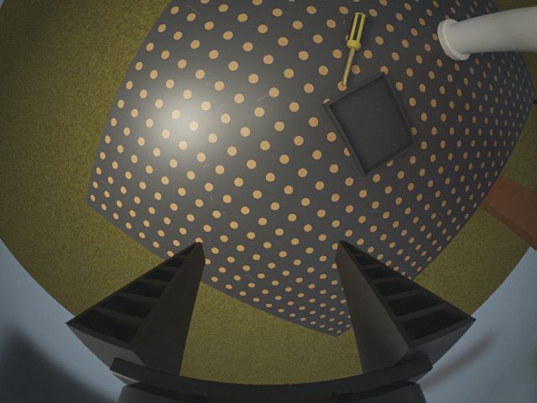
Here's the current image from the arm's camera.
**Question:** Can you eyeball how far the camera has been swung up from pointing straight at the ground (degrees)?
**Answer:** 25

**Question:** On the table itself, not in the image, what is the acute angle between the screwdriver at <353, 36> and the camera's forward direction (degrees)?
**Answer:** 12

